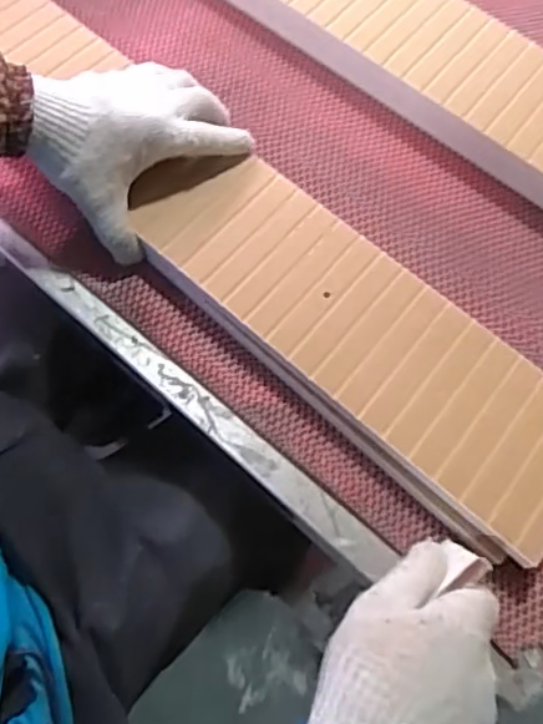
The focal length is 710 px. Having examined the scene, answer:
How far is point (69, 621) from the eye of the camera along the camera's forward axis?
0.498m

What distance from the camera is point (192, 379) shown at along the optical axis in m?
0.506

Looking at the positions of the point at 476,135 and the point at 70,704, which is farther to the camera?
the point at 476,135

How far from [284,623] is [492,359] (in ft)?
2.398

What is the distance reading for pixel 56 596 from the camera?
503 millimetres

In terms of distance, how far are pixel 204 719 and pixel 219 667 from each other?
73 mm

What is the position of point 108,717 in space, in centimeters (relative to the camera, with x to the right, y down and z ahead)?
(-10.5, 22.3, 48.8)

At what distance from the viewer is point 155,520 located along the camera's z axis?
528mm

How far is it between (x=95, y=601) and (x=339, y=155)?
385mm

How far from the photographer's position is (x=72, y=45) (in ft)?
1.817

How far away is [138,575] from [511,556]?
0.243 m

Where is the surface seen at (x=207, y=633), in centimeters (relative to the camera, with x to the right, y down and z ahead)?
(-9.6, 39.1, 111.2)

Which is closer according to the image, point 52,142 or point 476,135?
point 52,142

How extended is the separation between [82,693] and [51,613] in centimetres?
5.2

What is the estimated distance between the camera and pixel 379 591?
427 millimetres

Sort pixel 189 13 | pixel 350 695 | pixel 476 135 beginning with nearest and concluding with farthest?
pixel 350 695, pixel 476 135, pixel 189 13

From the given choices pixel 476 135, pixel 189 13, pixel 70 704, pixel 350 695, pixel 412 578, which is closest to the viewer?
pixel 350 695

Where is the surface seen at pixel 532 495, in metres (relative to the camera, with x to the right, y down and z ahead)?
(0.164, 0.081, 0.472)

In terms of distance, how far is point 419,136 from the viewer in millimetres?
593

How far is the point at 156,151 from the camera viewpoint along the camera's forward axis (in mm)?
483

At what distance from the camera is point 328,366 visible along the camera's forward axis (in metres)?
0.484

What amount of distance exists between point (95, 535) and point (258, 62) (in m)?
0.412

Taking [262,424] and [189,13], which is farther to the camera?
[189,13]
